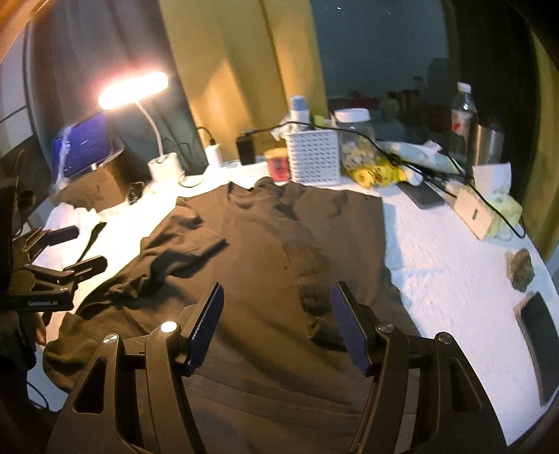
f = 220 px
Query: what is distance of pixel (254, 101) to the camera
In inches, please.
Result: 17.0
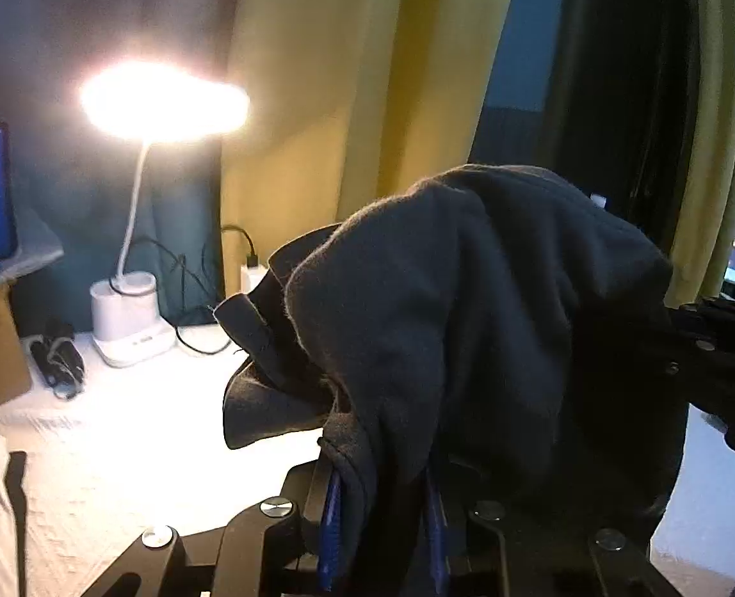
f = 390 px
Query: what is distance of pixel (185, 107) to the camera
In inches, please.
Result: 11.1
